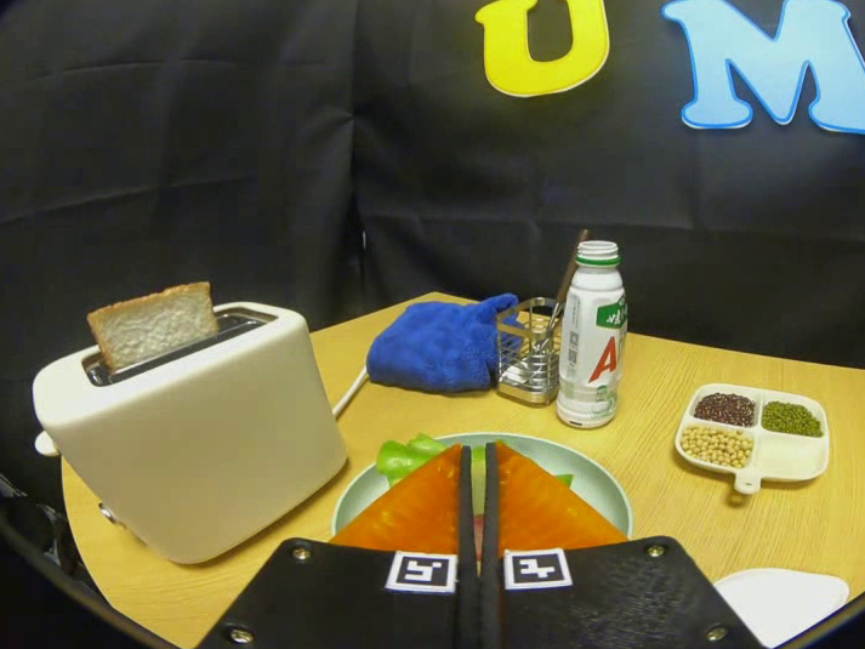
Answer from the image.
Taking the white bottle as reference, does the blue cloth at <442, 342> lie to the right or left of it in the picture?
left
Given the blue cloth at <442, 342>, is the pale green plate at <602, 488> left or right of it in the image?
right
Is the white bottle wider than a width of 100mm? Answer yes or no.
no
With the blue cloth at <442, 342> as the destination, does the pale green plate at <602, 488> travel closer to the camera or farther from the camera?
farther
